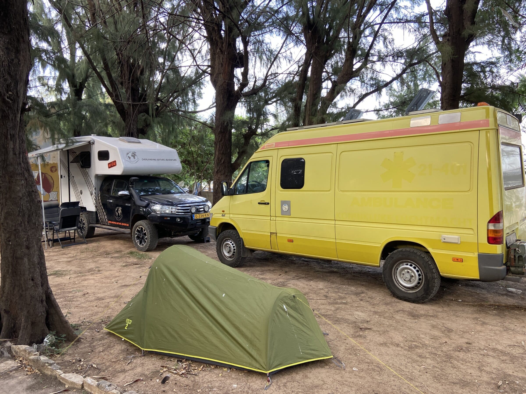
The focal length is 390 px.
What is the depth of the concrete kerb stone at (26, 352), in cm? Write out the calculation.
Edge pixels: (12, 345), (37, 356)
Actual size ≈ 27.1 cm
Size in pixels = √((37 − 12)² + (356 − 345)²) = 27 px
Distance from the camera = focal length × actual size / size in pixels = 390 × 27.1 / 27 = 391.4 cm
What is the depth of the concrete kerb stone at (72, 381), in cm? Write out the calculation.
Edge pixels: (57, 377), (83, 383)
Actual size ≈ 22.7 cm
Size in pixels = √((83 − 57)² + (383 − 377)²) = 27 px
Distance from the camera = focal length × actual size / size in pixels = 390 × 22.7 / 27 = 327.9 cm
